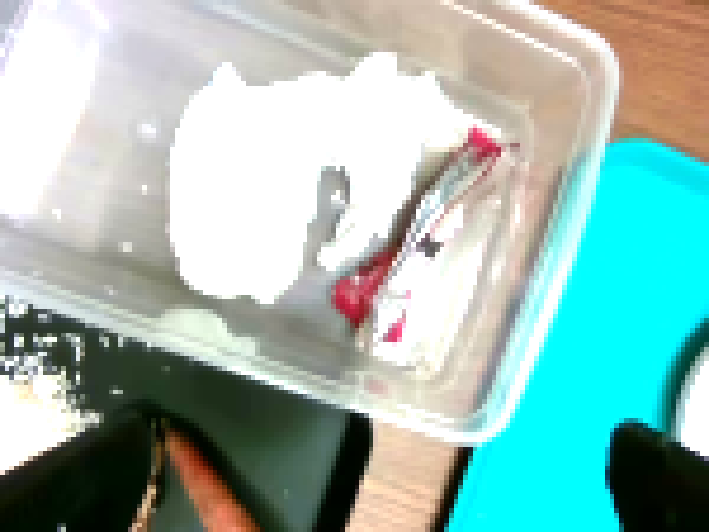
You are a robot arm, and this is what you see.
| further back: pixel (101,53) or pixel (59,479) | Pixel (101,53). |
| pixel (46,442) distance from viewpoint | 0.276 m. |
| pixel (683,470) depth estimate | 0.071 m. |
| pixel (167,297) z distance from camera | 0.278 m. |
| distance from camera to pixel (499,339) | 0.293 m. |
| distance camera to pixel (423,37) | 0.265 m. |
